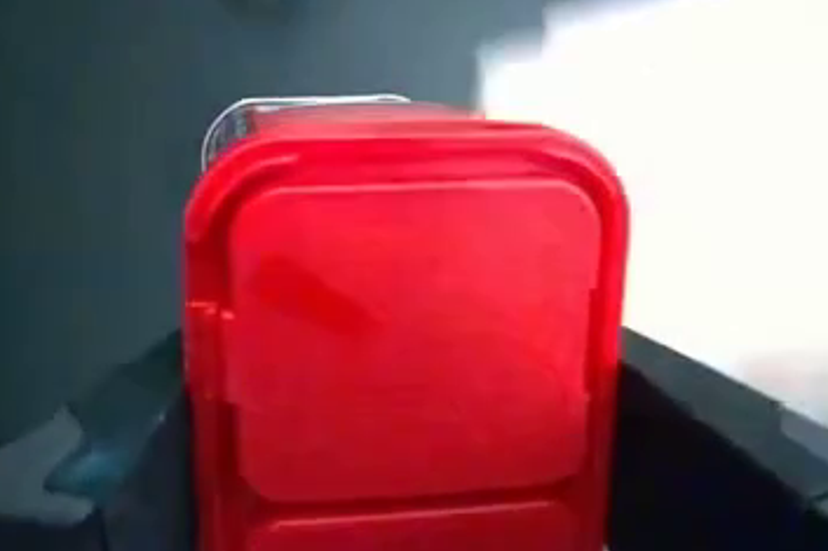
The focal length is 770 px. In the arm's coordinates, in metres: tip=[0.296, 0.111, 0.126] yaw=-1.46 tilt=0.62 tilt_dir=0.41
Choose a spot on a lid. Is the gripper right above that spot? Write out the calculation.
Lid: pixel (404, 153)
Spot straight below the gripper: (392, 353)
Error right in the picture: about 0.006 m
Error up in the picture: about 0.017 m
Picture right, in the arm's axes = (cos(yaw), sin(yaw)) = (cos(-1.46), sin(-1.46)) = (0.111, -0.994)
Picture up, in the arm's axes = (-sin(yaw), cos(yaw)) = (0.994, 0.111)
Move = error right * picture right + error up * picture up = 0.006 * (0.111, -0.994) + 0.017 * (0.994, 0.111) = (0.018, -0.004) m
New position = tip + move = (0.296, 0.111) + (0.018, -0.004) = (0.314, 0.107) m
Length of the move = sqrt(0.018^2 + (-0.004)^2) = 0.018 m
Lined up (within 0.02 m)? 0.018 < 0.02, so yes
